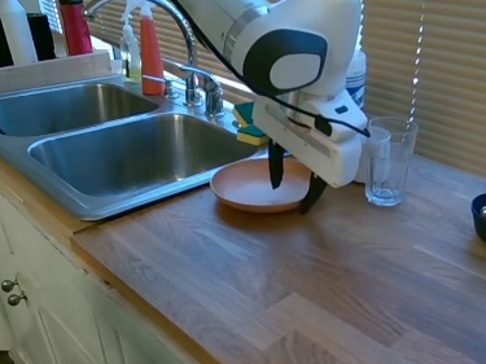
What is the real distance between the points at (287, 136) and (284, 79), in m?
0.172
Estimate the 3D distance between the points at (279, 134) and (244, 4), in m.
0.216
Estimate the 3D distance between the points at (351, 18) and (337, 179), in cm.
20.7
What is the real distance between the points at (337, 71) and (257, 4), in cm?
12.9
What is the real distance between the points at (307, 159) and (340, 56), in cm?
16.3
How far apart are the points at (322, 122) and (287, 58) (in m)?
0.117
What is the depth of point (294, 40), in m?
0.568
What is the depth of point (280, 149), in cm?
80.7
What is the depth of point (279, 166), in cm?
83.3
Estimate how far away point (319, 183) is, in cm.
75.8
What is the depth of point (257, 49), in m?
0.561
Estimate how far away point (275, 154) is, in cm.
81.1
